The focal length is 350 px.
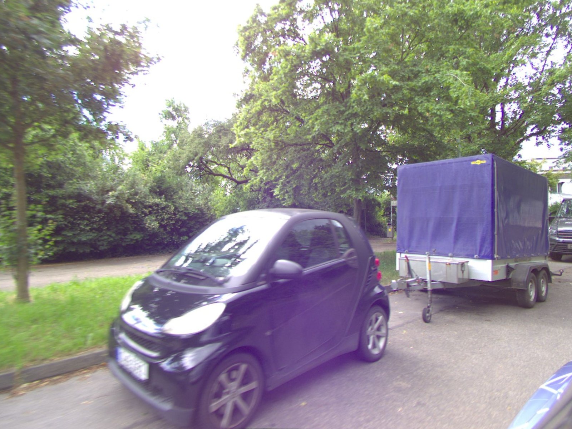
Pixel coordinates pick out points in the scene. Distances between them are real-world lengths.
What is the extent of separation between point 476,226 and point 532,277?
4.44ft

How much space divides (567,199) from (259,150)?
11567mm

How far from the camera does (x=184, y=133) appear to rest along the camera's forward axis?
22.4 metres

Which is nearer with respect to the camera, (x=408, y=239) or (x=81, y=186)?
(x=408, y=239)

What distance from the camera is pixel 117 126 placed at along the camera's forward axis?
239 inches

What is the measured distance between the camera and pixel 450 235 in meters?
5.98

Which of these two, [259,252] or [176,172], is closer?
[259,252]

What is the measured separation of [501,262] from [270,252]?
3.84m

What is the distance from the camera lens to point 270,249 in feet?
14.2

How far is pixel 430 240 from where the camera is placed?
620cm

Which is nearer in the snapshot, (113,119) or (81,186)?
(113,119)

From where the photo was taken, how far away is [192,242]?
12.1 ft

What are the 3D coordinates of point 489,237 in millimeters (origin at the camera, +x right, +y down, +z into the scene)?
(3051, 332, 5510)

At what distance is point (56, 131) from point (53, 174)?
25.4 feet

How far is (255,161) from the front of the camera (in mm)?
9397

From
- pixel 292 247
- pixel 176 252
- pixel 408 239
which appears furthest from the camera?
pixel 408 239

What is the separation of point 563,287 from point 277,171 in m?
8.34

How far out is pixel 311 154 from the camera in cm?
1217

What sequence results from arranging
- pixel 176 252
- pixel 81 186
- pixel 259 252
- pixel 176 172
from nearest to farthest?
pixel 176 252, pixel 259 252, pixel 81 186, pixel 176 172

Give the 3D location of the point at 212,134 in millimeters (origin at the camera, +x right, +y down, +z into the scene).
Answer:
(-3925, -4048, 18519)

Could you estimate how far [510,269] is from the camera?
19.4ft

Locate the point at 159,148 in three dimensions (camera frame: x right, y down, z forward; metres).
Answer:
(-8.55, -4.29, 23.54)

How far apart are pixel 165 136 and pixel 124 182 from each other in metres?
12.4
